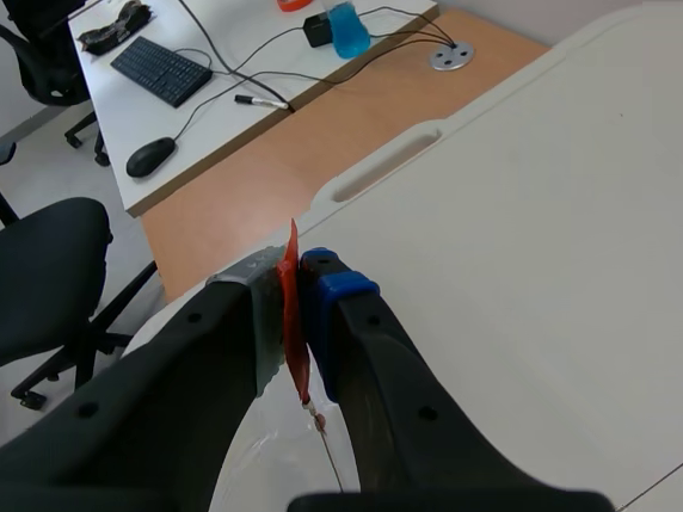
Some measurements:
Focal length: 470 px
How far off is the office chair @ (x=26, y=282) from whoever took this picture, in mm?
1214
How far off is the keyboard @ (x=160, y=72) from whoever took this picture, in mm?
1077
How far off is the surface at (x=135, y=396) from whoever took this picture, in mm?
67
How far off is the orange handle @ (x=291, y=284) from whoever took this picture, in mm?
118
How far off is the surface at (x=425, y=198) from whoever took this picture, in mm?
351
